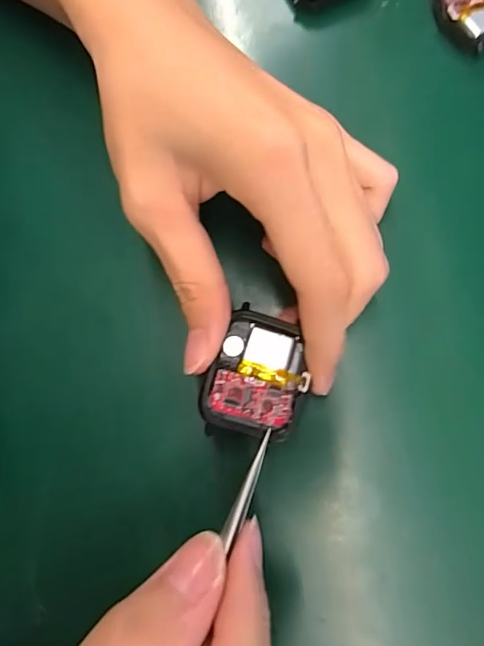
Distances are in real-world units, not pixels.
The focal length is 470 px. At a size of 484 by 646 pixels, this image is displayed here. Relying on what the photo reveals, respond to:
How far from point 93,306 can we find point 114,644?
134 mm

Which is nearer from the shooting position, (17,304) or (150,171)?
(150,171)

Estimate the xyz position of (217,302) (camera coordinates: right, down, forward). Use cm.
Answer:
(-0.8, -0.9, 17.0)

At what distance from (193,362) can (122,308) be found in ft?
0.206

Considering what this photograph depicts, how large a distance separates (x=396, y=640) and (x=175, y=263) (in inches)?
6.54

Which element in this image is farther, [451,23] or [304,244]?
[451,23]

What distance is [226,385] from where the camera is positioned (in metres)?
0.177

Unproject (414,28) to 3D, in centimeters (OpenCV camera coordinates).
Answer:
(9.2, -15.8, 22.1)

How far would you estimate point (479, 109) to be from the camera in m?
0.218

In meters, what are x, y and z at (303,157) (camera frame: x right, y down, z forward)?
(0.019, -0.052, 0.136)

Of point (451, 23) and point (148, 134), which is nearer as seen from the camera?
point (148, 134)

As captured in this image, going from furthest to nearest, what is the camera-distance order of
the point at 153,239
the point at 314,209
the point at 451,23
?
the point at 451,23
the point at 153,239
the point at 314,209

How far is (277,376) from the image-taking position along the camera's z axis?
181 mm

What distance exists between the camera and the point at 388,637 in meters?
0.194

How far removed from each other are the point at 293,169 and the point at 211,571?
0.115 m

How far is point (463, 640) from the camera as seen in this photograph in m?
0.187

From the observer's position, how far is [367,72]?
236mm

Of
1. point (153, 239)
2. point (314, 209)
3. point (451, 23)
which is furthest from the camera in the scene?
point (451, 23)

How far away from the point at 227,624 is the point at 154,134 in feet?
0.479

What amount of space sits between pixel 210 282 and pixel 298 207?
45 millimetres

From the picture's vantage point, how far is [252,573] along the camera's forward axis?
5.51 inches

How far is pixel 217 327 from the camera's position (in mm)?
170

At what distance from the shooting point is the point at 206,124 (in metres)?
0.145
